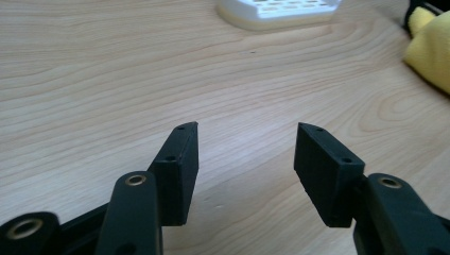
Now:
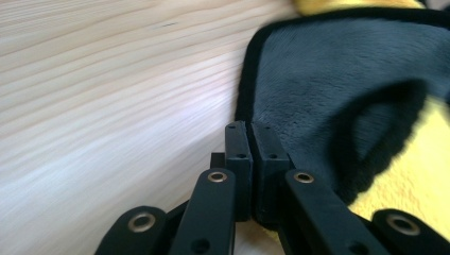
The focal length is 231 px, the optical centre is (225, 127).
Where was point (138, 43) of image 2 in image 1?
[234, 61]
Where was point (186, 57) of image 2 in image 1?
[266, 74]
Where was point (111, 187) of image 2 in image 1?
[223, 145]
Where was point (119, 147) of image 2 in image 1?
[226, 122]
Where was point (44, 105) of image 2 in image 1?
[179, 91]
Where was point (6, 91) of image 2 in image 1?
[158, 81]
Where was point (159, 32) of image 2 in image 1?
[247, 56]
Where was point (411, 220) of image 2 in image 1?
on the gripper
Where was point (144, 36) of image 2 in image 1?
[237, 58]
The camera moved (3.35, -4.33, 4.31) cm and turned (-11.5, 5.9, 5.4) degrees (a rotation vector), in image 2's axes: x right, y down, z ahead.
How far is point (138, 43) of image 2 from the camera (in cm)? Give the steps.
Same point in image 1: (234, 61)
Lens distortion: small
With the camera's turn undone = (234, 61) rotated by (11.5, -5.9, -5.4) degrees = (201, 7)
Shift in x = 201 - 138 = 63 px
Pixels from centre = 201 - 225 = -24 px
Depth = (focal length × move right - pixels from centre × move ahead) / shift = (231 × 3.35 - (-24) × 4.31) / 63 = (773.85 - (-103.44)) / 63 = 877.29 / 63 = 13.9 cm
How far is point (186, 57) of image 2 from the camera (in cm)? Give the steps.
Same point in image 1: (266, 74)
Lens distortion: small
With the camera's turn undone = (266, 74) rotated by (11.5, -5.9, -5.4) degrees = (236, 20)
Shift in x = 236 - 186 = 50 px
Pixels from centre = 236 - 225 = 11 px
Depth = (focal length × move right - pixels from centre × move ahead) / shift = (231 × 3.35 - 11 × 4.31) / 50 = (773.85 - 47.41) / 50 = 726.44 / 50 = 14.5 cm
